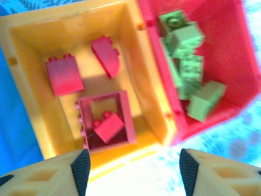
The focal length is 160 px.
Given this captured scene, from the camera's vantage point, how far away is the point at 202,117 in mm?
199

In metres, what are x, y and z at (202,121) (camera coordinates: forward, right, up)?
(0.202, 0.090, -0.029)

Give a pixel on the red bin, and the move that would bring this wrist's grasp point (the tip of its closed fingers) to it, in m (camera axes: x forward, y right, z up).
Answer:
(220,40), offset (0.118, 0.117, 0.111)

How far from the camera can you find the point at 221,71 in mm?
229

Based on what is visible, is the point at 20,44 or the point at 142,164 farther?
the point at 142,164

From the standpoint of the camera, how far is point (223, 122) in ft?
0.704

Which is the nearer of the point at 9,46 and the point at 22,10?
the point at 9,46

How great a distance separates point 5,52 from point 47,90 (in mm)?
53

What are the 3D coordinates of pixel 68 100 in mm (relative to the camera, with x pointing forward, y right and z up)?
(206, -82, -3)

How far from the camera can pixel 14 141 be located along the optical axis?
0.192 metres

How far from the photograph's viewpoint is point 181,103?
233 millimetres

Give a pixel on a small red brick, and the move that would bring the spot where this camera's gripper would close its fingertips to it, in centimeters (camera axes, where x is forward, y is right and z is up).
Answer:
[108, 125], offset (9.1, -2.9, 0.3)

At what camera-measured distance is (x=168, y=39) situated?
0.671 feet

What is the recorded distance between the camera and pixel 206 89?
21.3 cm

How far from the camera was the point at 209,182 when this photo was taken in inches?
2.38

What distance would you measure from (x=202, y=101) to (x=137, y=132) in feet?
0.307

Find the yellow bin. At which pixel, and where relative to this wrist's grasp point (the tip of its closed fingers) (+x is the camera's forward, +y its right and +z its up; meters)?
[24, 90], offset (0.034, -0.089, 0.041)

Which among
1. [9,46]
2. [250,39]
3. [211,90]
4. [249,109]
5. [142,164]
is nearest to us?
[9,46]

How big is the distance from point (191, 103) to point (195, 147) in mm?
91
